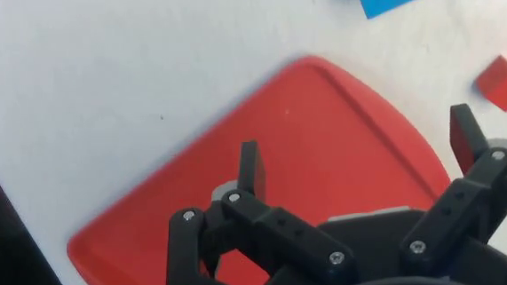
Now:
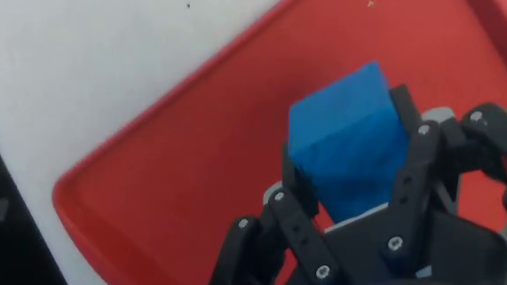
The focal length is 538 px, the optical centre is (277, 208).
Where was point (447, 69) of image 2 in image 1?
[344, 147]
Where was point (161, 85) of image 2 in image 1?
[145, 168]
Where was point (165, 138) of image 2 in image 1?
[151, 202]
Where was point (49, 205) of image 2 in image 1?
[64, 255]
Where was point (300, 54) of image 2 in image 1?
[243, 144]
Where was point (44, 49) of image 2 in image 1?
[58, 150]
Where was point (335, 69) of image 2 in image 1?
[268, 151]
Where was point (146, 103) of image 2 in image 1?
[136, 180]
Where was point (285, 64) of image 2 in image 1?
[234, 150]
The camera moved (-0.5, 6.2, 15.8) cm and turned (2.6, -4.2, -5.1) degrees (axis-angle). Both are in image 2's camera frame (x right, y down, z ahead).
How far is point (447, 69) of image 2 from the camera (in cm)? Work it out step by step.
Same point in image 1: (344, 147)
Lens distortion: small
Corrected for the turn = (344, 147) rotated by (-2.6, 4.2, 5.1) degrees = (388, 179)
Shift in y = 179 − 69 = 110 px
Pixels from centre = 179 − 208 = -29 px
Depth = (focal length × move down − pixels from centre × move ahead) ÷ shift = (538 × 6.2 − (-29) × 15.8) ÷ 110 = (3335.6 − (-458.2)) ÷ 110 = 3793.8 ÷ 110 = 34.5 cm
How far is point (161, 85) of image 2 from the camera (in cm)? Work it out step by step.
Same point in image 1: (145, 168)
Lens distortion: small
Corrected for the turn = (145, 168) rotated by (-2.6, 4.2, 5.1) degrees = (189, 183)
Shift in y = 183 − 85 = 98 px
Pixels from centre = 183 − 208 = -25 px
Depth = (focal length × move down − pixels from centre × move ahead) ÷ shift = (538 × 6.2 − (-25) × 15.8) ÷ 98 = (3335.6 − (-395)) ÷ 98 = 3730.6 ÷ 98 = 38.1 cm
